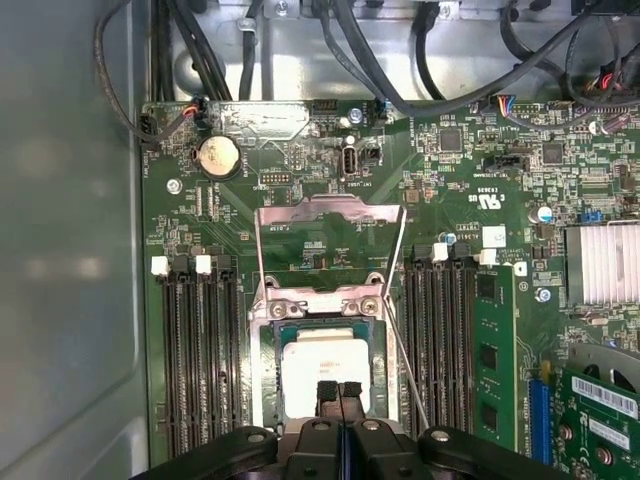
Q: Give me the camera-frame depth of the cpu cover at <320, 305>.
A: Approximately 20.1 cm.
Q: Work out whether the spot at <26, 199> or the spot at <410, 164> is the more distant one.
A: The spot at <410, 164> is further away.
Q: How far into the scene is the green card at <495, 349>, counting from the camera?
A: Maybe 19.0 cm.
